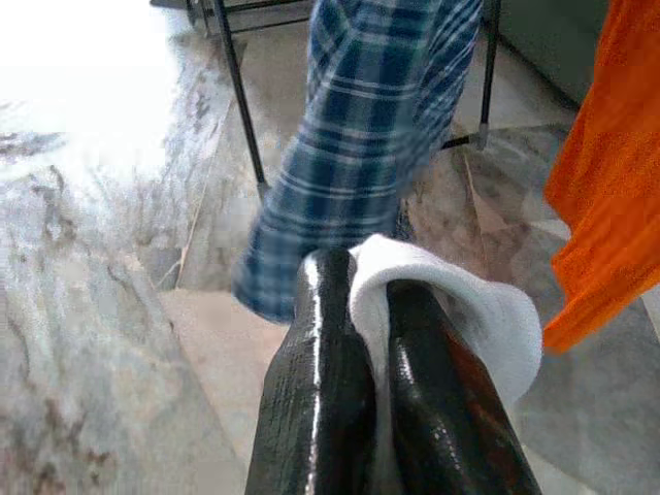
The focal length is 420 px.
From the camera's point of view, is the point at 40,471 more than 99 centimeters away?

No

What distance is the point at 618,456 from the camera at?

66.1 centimeters

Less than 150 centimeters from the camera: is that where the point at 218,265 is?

Yes

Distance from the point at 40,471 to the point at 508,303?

76.8 centimeters

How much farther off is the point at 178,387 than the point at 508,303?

60.8 centimeters

